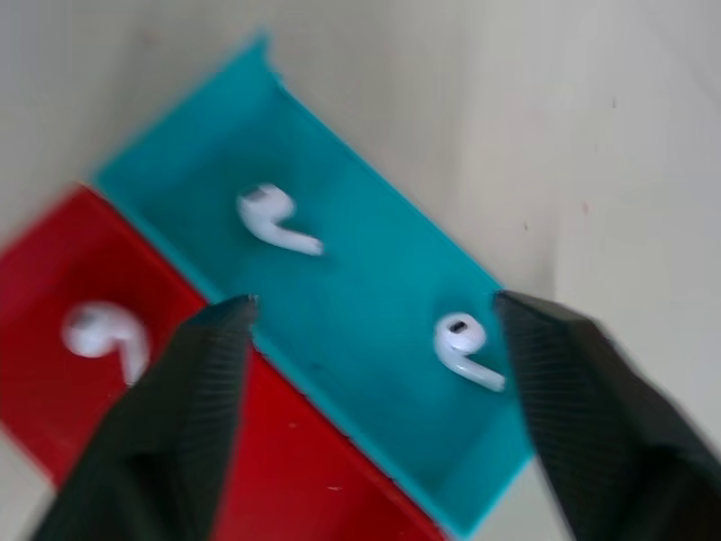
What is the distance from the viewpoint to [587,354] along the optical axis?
68 mm

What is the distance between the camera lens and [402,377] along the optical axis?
0.16 m

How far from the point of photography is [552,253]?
0.18 m

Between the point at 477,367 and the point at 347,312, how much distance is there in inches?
1.93

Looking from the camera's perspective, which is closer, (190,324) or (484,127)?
(190,324)

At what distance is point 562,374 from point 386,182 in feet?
0.37

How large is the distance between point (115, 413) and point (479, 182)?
0.15 metres

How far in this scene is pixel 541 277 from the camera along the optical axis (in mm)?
174

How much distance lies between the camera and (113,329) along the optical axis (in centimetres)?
13.7

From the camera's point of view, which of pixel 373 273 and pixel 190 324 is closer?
pixel 190 324

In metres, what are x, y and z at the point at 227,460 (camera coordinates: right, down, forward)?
(-0.022, 0.033, 0.077)

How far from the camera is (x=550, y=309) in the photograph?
0.08 metres

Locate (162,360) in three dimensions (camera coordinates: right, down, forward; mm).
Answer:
(-30, 14, 70)

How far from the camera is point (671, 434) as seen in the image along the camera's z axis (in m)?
0.06

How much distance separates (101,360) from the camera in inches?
5.78

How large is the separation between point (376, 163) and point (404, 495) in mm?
118

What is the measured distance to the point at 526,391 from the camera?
0.09 metres

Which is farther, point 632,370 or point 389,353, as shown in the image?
point 389,353

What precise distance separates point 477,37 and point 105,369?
196 millimetres

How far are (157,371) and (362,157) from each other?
0.419 feet

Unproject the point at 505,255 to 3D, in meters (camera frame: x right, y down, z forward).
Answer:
(0.059, -0.006, 0.175)
